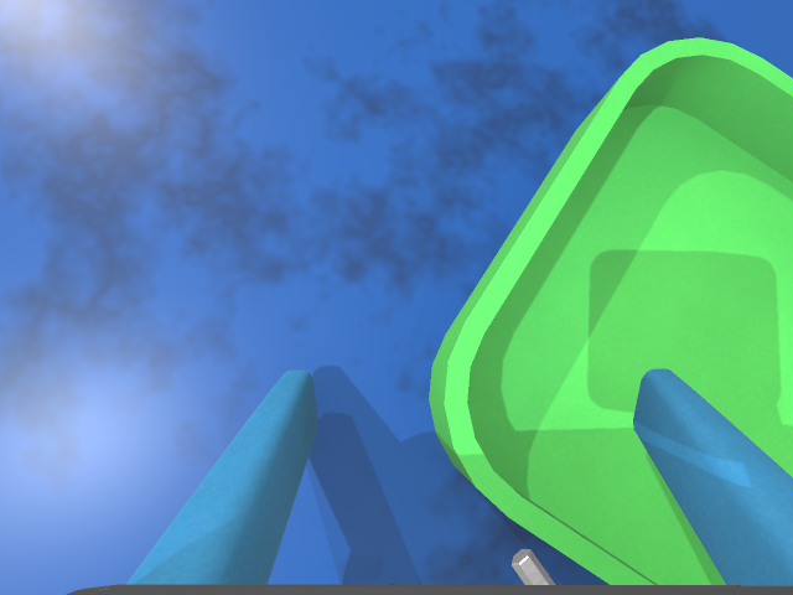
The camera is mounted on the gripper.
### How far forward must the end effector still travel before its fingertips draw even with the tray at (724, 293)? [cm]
2.8 cm.

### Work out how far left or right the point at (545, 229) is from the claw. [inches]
Right 0.5 in.

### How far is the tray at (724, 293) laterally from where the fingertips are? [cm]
Right 6.6 cm.

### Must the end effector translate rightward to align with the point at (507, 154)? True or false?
True.

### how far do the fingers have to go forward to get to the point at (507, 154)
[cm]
4.5 cm.

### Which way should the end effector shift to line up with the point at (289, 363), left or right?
Left.

